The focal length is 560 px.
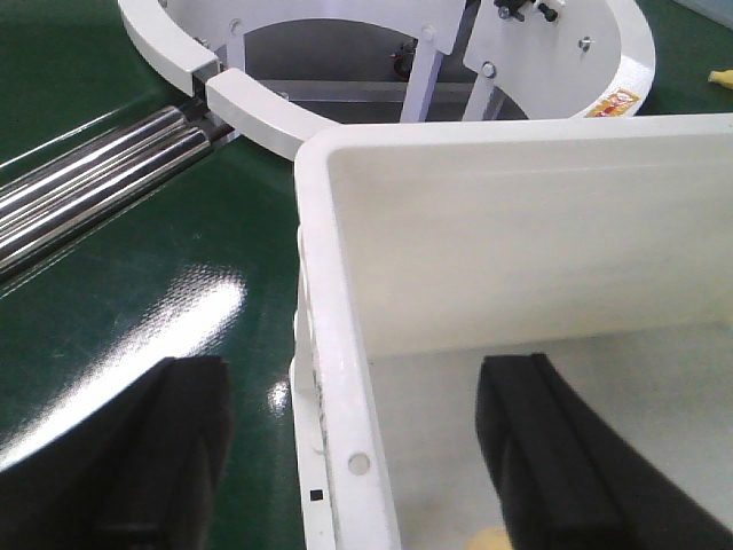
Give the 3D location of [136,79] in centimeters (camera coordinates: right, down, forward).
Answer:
(-22.5, -17.8, 59.7)

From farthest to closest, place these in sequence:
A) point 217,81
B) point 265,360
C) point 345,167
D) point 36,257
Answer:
point 217,81 → point 36,257 → point 265,360 → point 345,167

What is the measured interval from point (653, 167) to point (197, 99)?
1.446 feet

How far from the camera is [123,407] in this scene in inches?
3.48

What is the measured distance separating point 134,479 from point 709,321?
20.04 inches

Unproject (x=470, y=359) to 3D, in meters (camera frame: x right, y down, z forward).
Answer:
(0.091, 0.084, 0.434)

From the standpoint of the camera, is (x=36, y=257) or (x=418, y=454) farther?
(x=36, y=257)

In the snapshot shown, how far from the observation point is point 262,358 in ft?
1.405

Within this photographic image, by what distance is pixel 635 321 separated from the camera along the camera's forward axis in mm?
448

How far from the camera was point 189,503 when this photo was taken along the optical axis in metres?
0.083

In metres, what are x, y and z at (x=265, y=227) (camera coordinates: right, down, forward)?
(-0.077, -0.020, 0.500)

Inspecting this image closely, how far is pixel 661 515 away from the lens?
6.8 cm

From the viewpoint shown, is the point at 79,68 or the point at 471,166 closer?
the point at 471,166

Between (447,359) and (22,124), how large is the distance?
45.1cm

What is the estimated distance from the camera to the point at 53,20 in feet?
2.103

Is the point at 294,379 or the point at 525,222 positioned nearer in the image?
the point at 525,222

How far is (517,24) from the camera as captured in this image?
86.9 cm

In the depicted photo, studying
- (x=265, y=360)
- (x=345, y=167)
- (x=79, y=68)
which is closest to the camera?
(x=345, y=167)

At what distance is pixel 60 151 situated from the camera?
20.89 inches

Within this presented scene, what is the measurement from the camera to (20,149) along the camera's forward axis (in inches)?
20.74

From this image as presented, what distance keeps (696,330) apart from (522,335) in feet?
0.510

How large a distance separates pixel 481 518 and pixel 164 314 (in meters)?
0.271

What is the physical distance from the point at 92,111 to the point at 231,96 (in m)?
0.146
